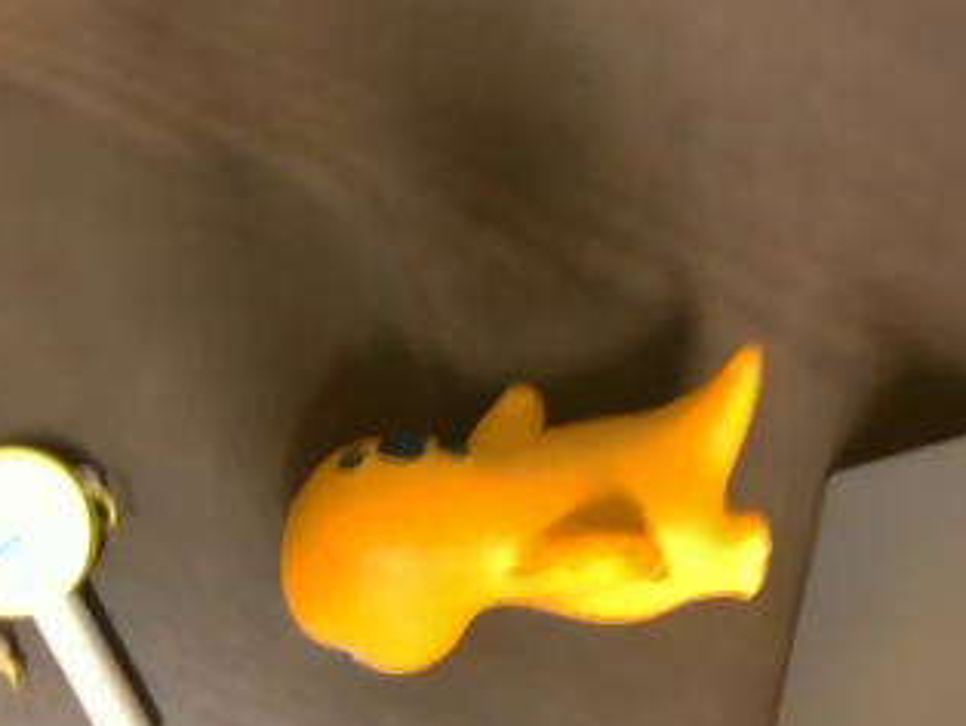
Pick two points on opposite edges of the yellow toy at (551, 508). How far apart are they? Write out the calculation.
True span ≈ 12.9 cm
Edges: (285, 567), (730, 470)
Span in the image = sqrt((730 - 285)^2 + (567 - 470)^2) = 455 px
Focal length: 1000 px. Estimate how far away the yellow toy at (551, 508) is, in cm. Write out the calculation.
Distance = focal length * true span / span in the image = 1000 * 12.9 / 455 = 28.4 cm
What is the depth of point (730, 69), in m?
0.370
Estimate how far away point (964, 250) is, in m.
0.370
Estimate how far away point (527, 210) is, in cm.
35.2
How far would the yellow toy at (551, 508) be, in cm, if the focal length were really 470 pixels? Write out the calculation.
Distance = focal length * true span / span in the image = 470 * 12.9 / 455 = 13.3 cm
